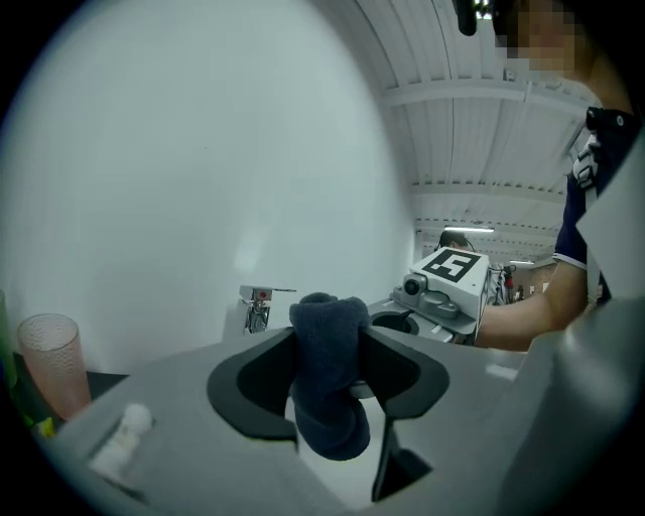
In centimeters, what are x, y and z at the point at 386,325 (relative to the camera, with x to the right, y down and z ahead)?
(6.9, 7.5, 15.0)

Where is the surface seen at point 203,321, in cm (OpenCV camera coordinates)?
(-20.2, 11.1, 20.6)

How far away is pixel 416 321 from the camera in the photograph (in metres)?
0.129

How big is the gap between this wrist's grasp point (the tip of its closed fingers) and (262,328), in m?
0.162

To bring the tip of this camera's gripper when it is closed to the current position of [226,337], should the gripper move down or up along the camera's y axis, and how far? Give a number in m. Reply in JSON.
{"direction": "down", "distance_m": 0.100}

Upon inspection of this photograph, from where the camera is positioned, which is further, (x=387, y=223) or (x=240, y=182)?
(x=387, y=223)

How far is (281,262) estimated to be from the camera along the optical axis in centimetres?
34.4

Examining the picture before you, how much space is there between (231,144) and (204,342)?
13.99 inches

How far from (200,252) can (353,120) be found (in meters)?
0.841

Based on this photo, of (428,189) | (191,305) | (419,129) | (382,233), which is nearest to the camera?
(191,305)

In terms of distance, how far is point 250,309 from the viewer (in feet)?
0.665

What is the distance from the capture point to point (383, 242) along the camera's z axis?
3.652 feet

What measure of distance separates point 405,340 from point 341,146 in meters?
0.655

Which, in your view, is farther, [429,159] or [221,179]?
[429,159]

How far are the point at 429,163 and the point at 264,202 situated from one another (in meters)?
2.995

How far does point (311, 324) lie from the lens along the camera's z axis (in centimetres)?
8.1

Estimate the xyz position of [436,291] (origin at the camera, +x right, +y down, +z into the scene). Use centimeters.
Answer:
(12.2, 3.8, 13.8)

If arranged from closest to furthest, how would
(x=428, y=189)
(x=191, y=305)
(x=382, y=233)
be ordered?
1. (x=191, y=305)
2. (x=382, y=233)
3. (x=428, y=189)

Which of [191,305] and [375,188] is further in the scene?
[375,188]

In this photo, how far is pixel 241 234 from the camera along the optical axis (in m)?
0.261

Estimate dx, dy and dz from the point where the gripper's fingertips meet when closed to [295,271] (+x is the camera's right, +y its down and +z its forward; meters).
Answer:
(-0.077, -0.015, 0.273)

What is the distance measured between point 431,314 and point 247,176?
351 millimetres

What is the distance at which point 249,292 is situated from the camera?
0.207 meters

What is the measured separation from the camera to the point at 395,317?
148mm

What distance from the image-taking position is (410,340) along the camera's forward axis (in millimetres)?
66

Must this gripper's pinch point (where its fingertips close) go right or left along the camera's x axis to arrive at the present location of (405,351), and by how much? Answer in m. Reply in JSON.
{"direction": "right", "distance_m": 0.029}

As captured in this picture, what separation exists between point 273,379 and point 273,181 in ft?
1.120
